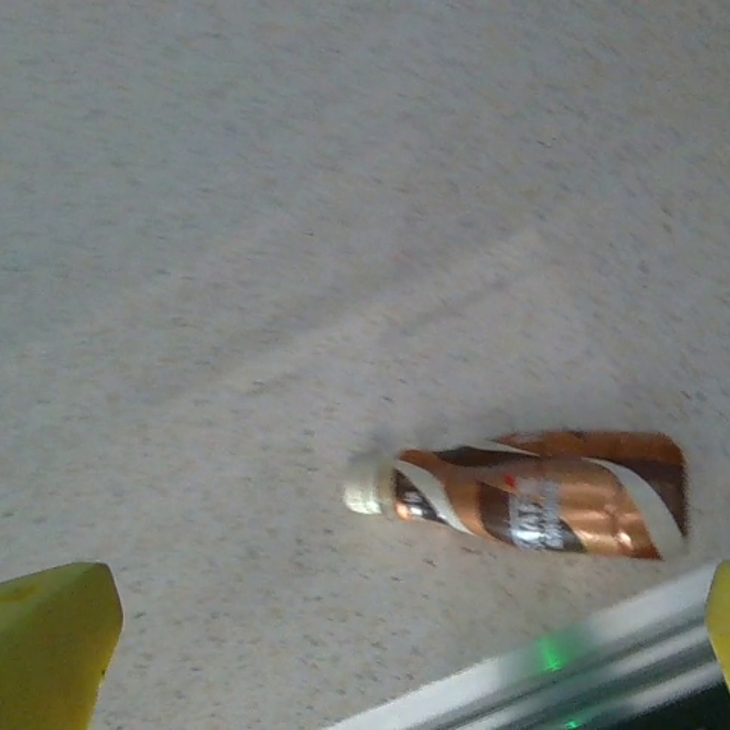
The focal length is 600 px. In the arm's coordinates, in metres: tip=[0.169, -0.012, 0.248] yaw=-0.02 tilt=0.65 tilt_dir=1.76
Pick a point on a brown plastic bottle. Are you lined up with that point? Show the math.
Brown plastic bottle: pixel (598, 493)
Where the gripper would land, going straight down: (473, 513)
Gap right in the image ≈ 0.055 m
Gap up in the image ≈ 0.009 m
Image right, in the arm's axes = (cos(yaw), sin(yaw)) = (cos(-0.02), sin(-0.02)) = (1.000, -0.020)
Image up, in the arm's axes = (-sin(yaw), cos(yaw)) = (0.020, 1.000)
Move = gap right × image right + gap up × image up = 0.055 × (1.000, -0.020) + 0.009 × (0.020, 1.000) = (0.055, 0.008) m
Target = tip + move = (0.169, -0.012) + (0.055, 0.008) = (0.224, -0.004) m
Distance to move = √(0.055² + 0.008²) = 0.056 m
Lined up (within 0.02 m)? 0.056 ≥ 0.02, so no
